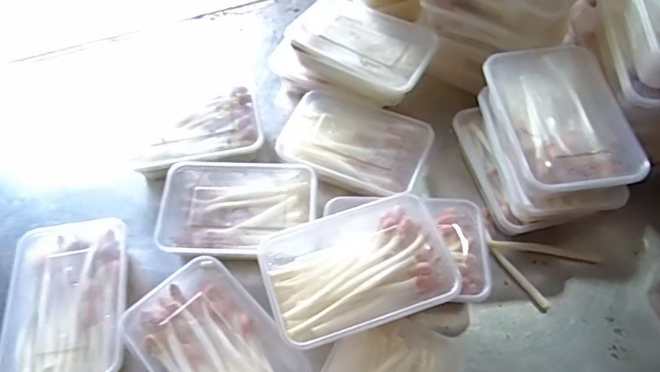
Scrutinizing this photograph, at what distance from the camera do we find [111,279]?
469mm

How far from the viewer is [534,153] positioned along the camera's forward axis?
449 millimetres

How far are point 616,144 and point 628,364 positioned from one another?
0.213 m

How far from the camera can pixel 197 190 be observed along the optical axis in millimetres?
518

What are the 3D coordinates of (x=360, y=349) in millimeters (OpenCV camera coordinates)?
(28, 152, 441)

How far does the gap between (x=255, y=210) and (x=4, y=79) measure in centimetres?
40.1

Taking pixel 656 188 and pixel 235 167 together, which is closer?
pixel 235 167

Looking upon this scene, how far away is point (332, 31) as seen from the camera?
0.570 metres

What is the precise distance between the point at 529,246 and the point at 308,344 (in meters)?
0.280

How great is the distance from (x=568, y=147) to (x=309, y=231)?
0.835 ft

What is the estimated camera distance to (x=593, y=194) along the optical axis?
46.7 centimetres

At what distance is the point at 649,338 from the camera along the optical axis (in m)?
0.477

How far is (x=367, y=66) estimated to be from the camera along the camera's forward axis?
0.548 m

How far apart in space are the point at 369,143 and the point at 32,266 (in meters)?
0.379

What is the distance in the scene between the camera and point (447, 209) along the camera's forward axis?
50.5 cm

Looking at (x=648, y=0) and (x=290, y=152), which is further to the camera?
(x=290, y=152)

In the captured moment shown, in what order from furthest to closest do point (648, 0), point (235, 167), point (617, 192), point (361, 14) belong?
point (361, 14)
point (235, 167)
point (617, 192)
point (648, 0)

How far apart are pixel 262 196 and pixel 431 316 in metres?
0.218

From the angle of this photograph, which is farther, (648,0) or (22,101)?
(22,101)

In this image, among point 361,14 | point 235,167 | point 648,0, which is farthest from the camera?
point 361,14

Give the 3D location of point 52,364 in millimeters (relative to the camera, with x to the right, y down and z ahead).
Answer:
(-254, 163, 426)

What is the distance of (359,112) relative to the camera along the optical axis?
580 millimetres

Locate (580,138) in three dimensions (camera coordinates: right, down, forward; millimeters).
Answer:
(234, -44, 452)
